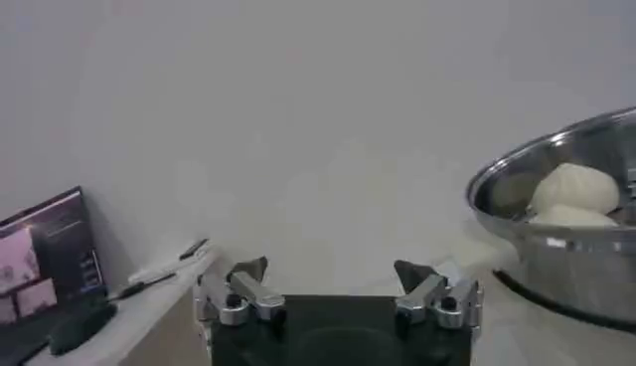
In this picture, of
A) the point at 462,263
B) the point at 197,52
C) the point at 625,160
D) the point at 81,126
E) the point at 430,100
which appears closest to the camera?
the point at 462,263

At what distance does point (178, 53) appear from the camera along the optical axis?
2.211 ft

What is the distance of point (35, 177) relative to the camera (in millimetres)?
769

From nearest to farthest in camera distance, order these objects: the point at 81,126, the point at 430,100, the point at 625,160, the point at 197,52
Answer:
the point at 625,160, the point at 430,100, the point at 197,52, the point at 81,126

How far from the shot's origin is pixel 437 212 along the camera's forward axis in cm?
65.7

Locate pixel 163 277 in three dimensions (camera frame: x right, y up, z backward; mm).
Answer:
(-300, -186, -644)

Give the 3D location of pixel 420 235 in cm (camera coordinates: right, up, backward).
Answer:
(21.6, -10.6, -67.2)

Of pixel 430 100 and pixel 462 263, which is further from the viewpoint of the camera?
pixel 430 100

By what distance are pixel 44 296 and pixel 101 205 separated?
0.24 metres

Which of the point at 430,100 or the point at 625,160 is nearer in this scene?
the point at 625,160

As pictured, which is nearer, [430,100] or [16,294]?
[430,100]

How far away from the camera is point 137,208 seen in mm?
751

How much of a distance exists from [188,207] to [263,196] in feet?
0.59

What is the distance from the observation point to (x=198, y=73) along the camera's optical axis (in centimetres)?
67.5

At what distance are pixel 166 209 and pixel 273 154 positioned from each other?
284mm

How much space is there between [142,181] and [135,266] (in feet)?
0.68

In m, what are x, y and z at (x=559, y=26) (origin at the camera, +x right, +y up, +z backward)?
(0.413, 0.265, -0.550)

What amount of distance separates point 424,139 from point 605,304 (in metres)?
0.45

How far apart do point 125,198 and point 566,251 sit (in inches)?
31.76

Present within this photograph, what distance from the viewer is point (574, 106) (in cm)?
57.4

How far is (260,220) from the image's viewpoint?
2.354 feet

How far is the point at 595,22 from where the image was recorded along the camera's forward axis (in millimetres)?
541

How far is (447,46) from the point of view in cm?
58.7
